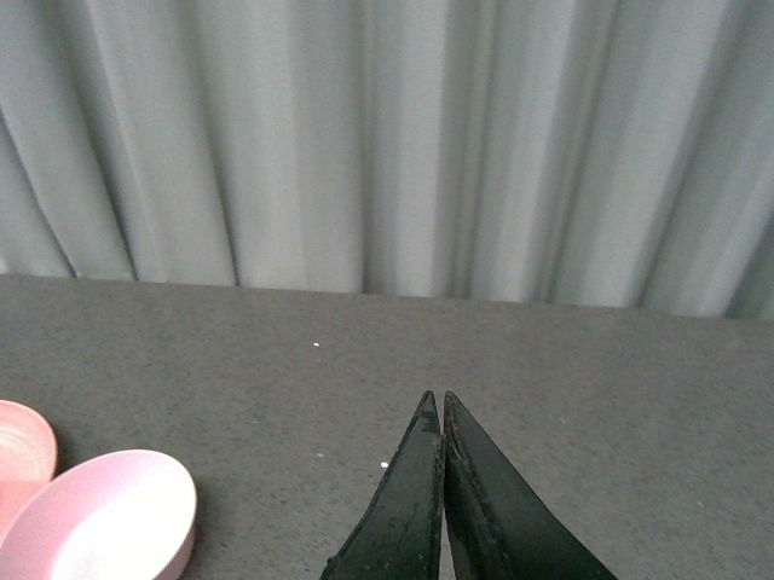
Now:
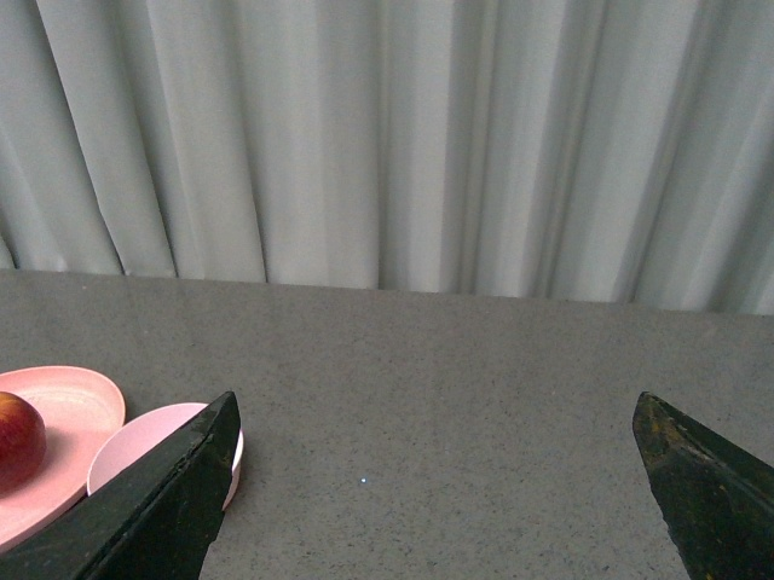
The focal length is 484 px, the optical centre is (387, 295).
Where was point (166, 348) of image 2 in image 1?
[117, 369]
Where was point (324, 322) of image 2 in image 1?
[301, 334]
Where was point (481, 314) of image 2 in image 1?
[478, 323]
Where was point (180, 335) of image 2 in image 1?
[135, 352]
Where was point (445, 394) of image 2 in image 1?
hidden
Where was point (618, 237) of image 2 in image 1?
[631, 236]
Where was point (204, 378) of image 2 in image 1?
[160, 407]
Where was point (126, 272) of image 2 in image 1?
[77, 274]
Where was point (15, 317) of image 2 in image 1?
out of view
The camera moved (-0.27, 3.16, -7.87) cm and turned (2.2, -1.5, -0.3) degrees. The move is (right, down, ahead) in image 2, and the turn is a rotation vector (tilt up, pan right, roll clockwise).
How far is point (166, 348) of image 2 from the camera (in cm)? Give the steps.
Same point in image 1: (117, 369)
Lens distortion: small
Corrected for the turn = (117, 369) rotated by (-2.2, 1.5, 0.3) degrees = (131, 386)
Shift in y = 386 - 348 = 38 px
Pixels from centre = 386 - 295 = 91 px
Depth = (focal length * move down - pixels from centre * move ahead) / shift = (484 * 3.16 - 91 * (-7.87)) / 38 = (1529.44 - (-716.17)) / 38 = 2245.61 / 38 = 59.1 cm
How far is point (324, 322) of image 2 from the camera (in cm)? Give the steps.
Same point in image 1: (301, 334)
Lens distortion: small
Corrected for the turn = (301, 334) rotated by (-2.2, 1.5, 0.3) degrees = (313, 352)
Shift in y = 352 - 322 = 30 px
Pixels from centre = 352 - 295 = 57 px
Depth = (focal length * move down - pixels from centre * move ahead) / shift = (484 * 3.16 - 57 * (-7.87)) / 30 = (1529.44 - (-448.59)) / 30 = 1978.03 / 30 = 65.9 cm
